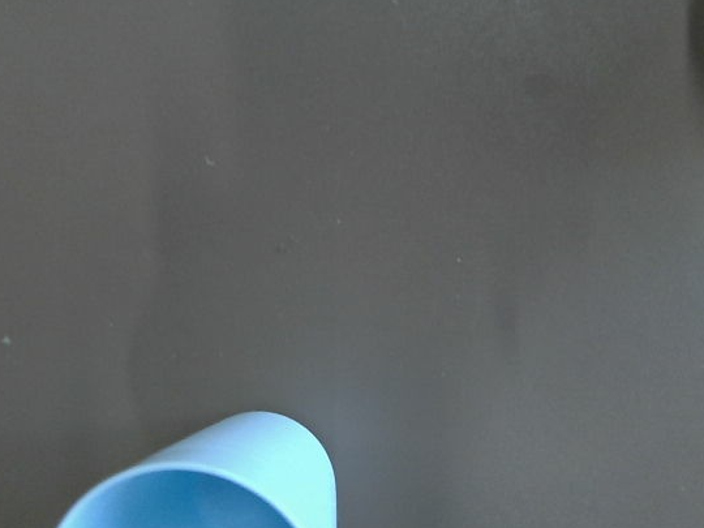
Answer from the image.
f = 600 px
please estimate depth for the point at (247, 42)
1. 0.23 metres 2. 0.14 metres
1
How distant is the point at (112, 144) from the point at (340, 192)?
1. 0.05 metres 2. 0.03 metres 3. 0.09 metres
3
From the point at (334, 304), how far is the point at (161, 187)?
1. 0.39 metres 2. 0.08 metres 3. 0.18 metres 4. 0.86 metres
2
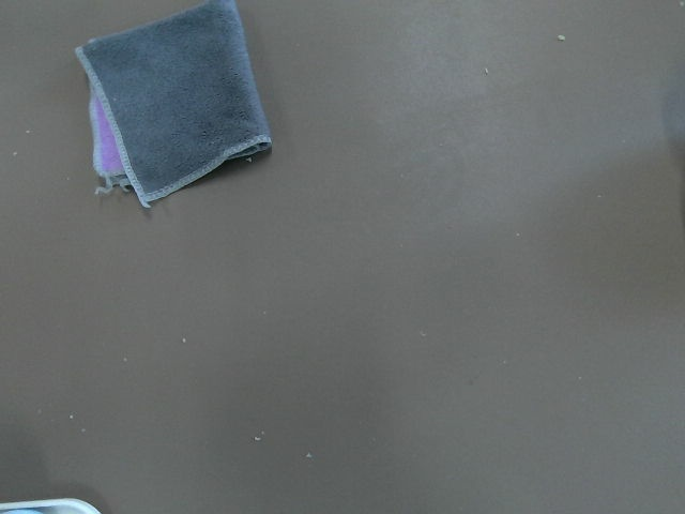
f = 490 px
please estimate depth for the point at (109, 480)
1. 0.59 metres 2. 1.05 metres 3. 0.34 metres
3
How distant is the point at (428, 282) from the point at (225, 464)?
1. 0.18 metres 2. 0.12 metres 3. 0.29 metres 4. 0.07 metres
1
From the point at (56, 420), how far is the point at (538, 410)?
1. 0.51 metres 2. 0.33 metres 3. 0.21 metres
2
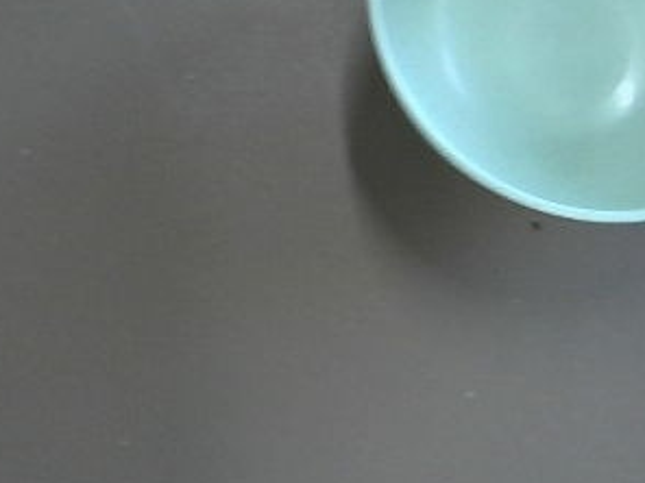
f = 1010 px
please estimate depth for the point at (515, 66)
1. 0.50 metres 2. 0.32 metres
2
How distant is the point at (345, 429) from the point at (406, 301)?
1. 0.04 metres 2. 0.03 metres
1
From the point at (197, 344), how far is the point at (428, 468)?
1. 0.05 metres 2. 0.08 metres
2
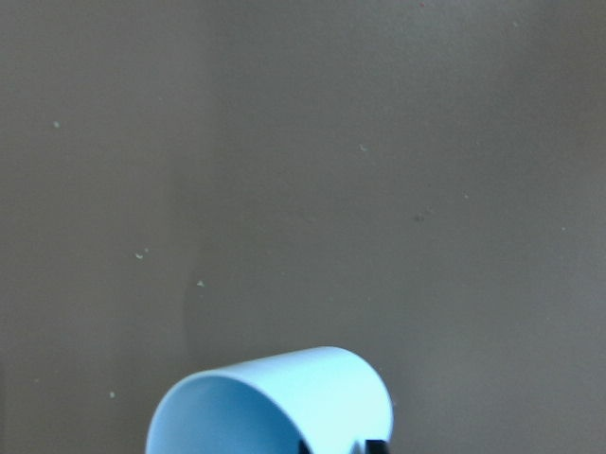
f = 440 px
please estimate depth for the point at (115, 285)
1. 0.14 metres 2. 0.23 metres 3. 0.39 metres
2
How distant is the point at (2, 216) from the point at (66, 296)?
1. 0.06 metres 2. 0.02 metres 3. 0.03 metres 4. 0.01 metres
1
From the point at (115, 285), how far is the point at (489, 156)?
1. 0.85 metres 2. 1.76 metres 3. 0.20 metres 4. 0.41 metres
3
